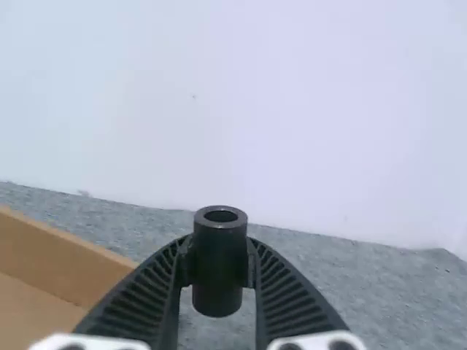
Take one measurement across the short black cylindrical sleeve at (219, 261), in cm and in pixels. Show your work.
Actual size ≈ 1.9 cm
Opposite edges: (193, 261), (246, 261)
Size in pixels = 246 − 193 = 53 px
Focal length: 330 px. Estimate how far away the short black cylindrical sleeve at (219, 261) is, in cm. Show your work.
Distance from the camera = focal length × actual size / size in pixels = 330 × 1.9 / 53 = 11.8 cm
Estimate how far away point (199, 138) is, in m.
0.384
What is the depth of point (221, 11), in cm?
34.0
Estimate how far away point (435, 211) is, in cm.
45.6
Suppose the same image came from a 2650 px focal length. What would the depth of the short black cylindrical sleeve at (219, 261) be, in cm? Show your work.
Distance from the camera = focal length × actual size / size in pixels = 2650 × 1.9 / 53 = 95.0 cm
